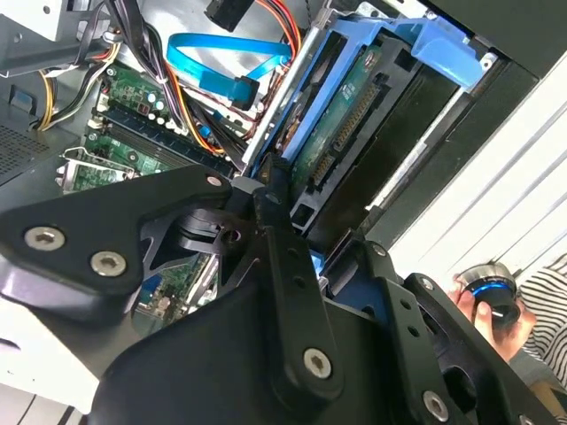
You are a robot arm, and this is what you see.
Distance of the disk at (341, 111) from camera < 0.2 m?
yes

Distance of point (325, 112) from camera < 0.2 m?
yes

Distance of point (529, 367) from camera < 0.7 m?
no

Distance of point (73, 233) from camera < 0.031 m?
no

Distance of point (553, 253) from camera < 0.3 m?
no

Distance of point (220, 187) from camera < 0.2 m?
yes

